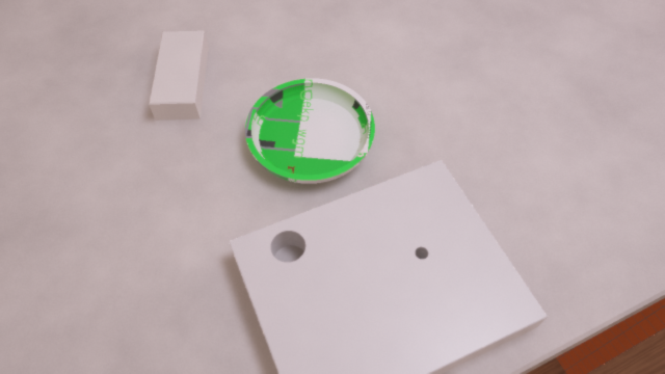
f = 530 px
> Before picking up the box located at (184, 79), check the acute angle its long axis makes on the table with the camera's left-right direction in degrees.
about 88°
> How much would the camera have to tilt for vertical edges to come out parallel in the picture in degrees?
about 58°
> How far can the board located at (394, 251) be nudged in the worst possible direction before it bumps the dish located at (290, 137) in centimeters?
about 1.7 centimetres
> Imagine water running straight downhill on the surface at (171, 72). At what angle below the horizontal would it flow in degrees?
about 0°
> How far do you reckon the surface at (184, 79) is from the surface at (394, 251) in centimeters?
about 17.8 centimetres
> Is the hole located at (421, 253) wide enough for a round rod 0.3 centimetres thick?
yes
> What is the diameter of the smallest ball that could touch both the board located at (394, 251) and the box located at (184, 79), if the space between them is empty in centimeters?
about 10.2 centimetres
